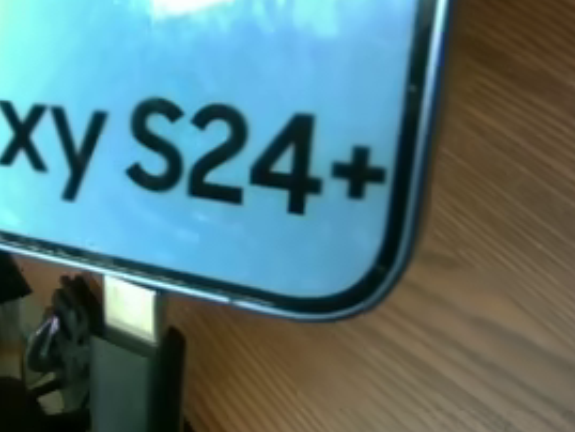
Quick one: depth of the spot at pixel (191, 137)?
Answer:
Roughly 66 mm.
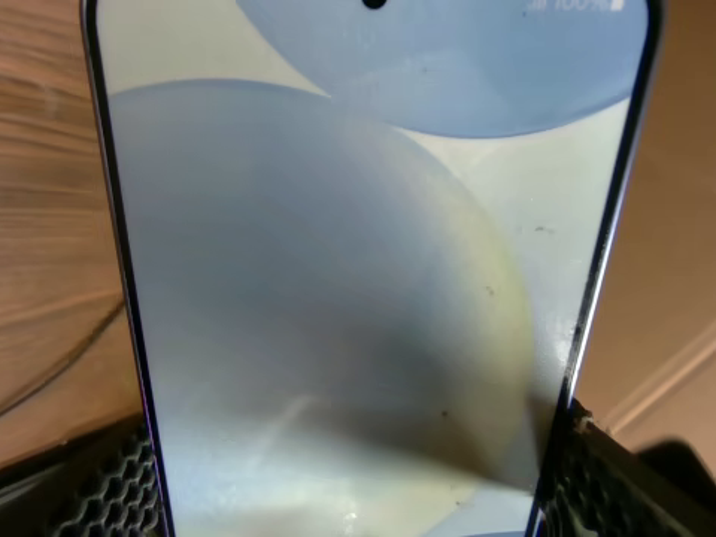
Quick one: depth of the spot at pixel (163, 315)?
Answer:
Roughly 78 mm.
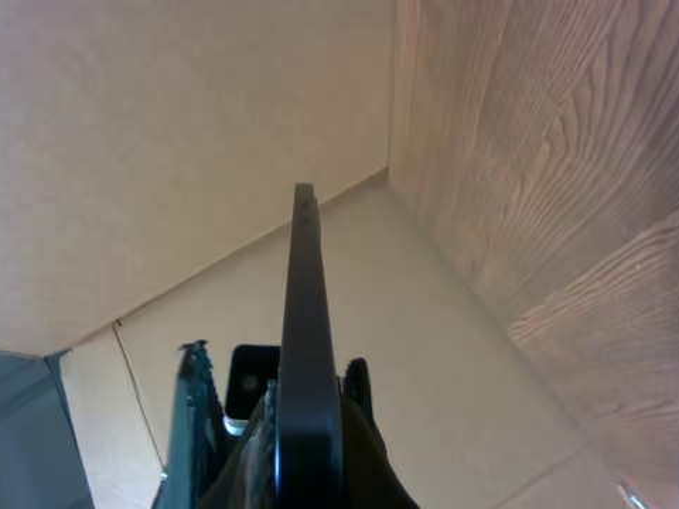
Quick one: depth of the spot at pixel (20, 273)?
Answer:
Roughly 586 mm.
